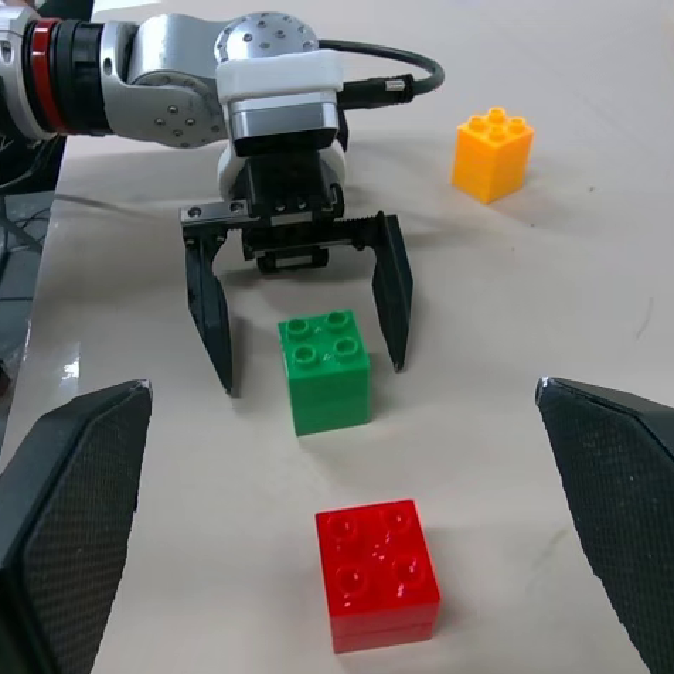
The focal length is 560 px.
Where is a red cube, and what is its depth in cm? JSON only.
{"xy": [380, 574], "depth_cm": 15.9}
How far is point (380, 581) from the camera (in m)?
0.158
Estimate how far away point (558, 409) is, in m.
0.096
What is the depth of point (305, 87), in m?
0.221
